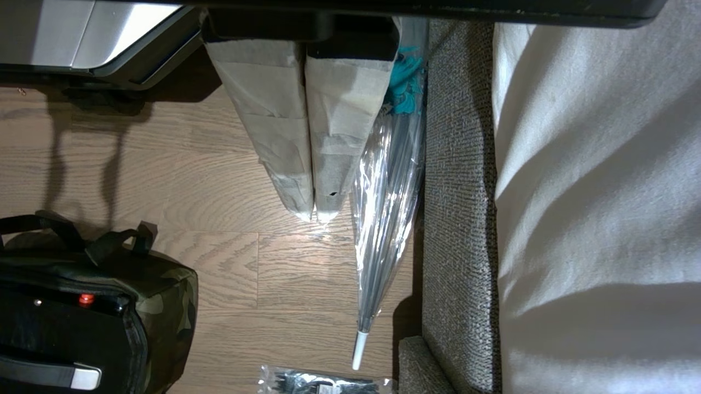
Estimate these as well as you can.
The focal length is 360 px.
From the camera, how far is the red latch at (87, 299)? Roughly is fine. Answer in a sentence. The distance between the lens and the red latch at (87, 299) is 0.45 metres.
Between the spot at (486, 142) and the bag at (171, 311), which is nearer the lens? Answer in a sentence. In the depth comparison of the bag at (171, 311) and the spot at (486, 142), the closer one is the spot at (486, 142).
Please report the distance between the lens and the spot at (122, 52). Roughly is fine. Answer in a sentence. From where the picture was taken, the spot at (122, 52) is about 0.33 metres away.
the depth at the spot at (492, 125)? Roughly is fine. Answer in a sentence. The z-distance from the camera to the spot at (492, 125) is 0.28 metres.
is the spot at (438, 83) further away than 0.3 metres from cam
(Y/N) Y.
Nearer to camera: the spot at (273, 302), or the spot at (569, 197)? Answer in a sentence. Of the spot at (273, 302) and the spot at (569, 197), the shallower in depth is the spot at (569, 197).
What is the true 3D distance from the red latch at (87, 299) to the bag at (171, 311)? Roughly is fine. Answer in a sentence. As the crow flies, the red latch at (87, 299) to the bag at (171, 311) is 0.10 metres.
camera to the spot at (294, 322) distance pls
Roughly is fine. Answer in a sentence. The picture puts the spot at (294, 322) at a depth of 0.60 metres.
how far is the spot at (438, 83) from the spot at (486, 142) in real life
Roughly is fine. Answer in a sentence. From the spot at (486, 142) to the spot at (438, 83) it is 0.16 metres.
